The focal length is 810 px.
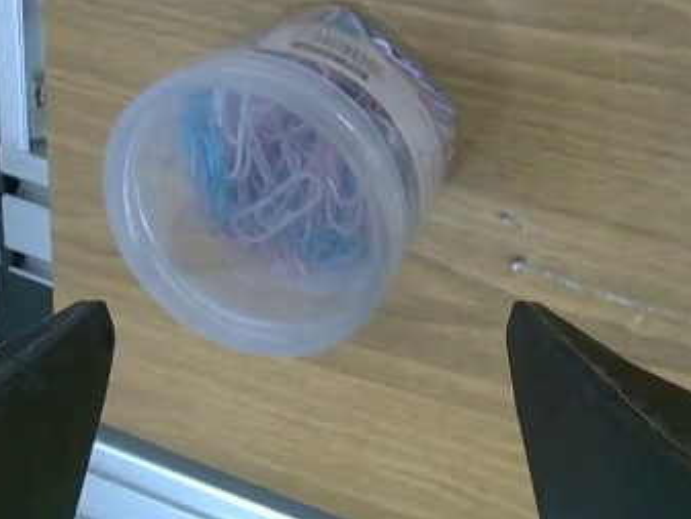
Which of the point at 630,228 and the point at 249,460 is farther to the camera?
the point at 249,460

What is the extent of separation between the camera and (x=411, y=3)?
17.0 cm

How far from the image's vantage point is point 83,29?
0.20m

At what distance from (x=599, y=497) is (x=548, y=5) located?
10.2cm

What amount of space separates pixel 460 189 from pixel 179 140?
6.8 cm

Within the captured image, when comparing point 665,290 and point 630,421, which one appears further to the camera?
point 665,290

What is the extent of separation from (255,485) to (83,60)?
0.15 metres

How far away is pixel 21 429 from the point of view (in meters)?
0.11

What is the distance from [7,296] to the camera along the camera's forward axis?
290mm

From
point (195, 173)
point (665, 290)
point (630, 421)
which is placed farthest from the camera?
point (665, 290)

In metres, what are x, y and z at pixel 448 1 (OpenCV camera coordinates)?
(0.022, -0.055, 0.168)

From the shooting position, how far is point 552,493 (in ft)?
0.41

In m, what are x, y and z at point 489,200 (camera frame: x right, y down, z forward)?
(0.034, -0.014, 0.188)

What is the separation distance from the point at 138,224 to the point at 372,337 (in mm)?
82

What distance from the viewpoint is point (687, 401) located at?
0.318 feet

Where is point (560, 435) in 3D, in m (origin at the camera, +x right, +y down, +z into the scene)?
(0.031, 0.025, 0.117)

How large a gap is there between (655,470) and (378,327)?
13.7cm

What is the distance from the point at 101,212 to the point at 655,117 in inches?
5.88

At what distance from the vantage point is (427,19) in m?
0.17

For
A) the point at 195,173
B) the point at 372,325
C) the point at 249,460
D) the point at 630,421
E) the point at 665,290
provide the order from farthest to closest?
the point at 249,460
the point at 372,325
the point at 665,290
the point at 195,173
the point at 630,421

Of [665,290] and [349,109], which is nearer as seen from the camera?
[349,109]

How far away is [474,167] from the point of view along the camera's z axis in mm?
185

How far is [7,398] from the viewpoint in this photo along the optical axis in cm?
10.5
